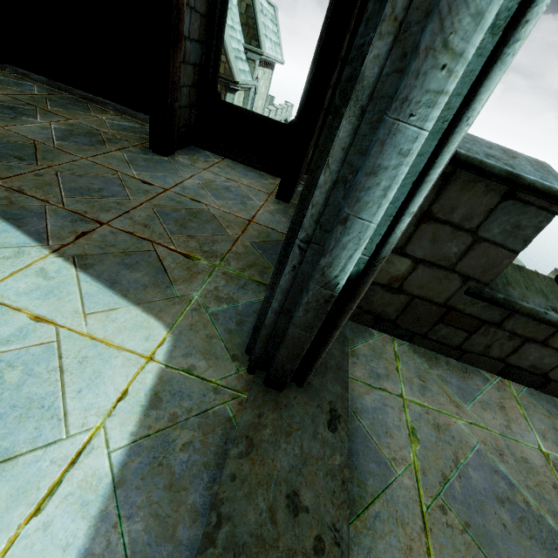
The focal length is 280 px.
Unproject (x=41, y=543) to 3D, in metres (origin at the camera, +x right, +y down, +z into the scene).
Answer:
(-0.94, 1.05, 1.11)

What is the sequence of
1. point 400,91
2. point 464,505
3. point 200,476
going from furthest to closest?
point 464,505 → point 200,476 → point 400,91

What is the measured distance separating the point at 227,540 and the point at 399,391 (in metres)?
1.59

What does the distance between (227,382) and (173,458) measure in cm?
53

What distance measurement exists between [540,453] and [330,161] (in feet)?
9.19

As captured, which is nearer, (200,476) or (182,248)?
(200,476)

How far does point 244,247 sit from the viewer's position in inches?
127

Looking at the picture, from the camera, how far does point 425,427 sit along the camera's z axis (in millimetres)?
2051

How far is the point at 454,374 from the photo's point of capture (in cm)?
260

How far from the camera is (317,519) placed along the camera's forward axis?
1.39 m

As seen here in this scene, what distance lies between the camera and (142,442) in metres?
1.47

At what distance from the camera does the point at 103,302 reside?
2076 mm

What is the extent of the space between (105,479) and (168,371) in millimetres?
610

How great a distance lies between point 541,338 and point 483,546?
5.73ft

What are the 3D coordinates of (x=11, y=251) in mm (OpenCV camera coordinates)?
(-2101, -216, 2193)

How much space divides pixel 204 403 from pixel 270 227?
2.60 meters

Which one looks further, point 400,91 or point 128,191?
point 128,191

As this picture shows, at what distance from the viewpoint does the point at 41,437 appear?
1.36 m

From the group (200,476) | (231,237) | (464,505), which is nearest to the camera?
(200,476)

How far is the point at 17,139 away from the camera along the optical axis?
3.65 m

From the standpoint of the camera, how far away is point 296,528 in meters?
1.33

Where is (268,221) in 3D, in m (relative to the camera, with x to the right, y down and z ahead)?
(-0.14, -0.81, 3.94)

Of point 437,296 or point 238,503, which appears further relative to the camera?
point 437,296
